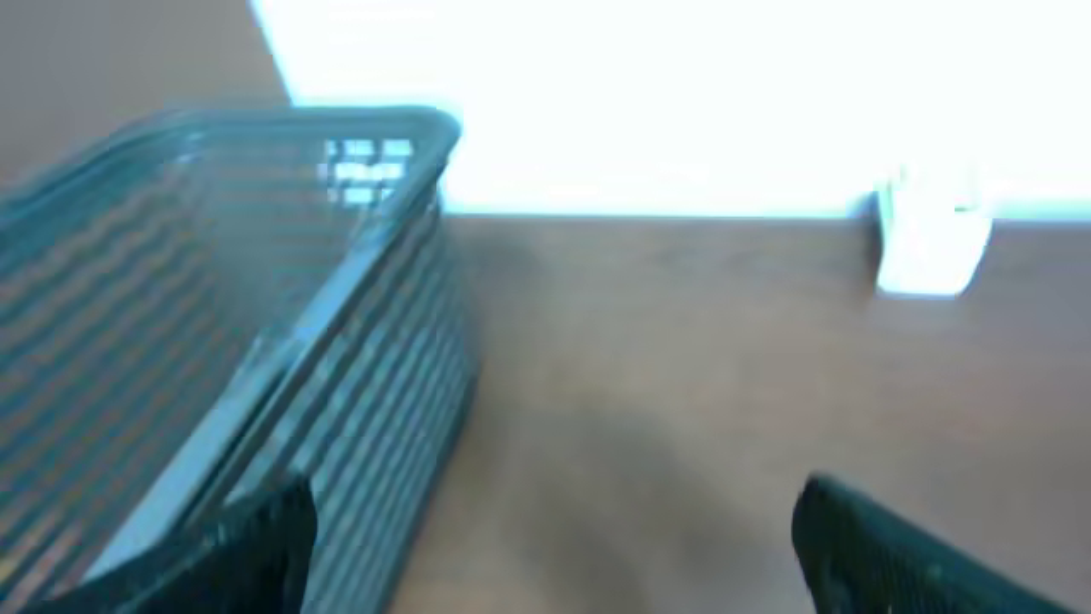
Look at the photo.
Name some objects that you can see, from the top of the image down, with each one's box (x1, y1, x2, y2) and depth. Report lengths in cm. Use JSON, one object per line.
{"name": "gray plastic basket", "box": [0, 107, 477, 612], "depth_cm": 49.2}
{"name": "white container", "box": [876, 165, 992, 298], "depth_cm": 53.0}

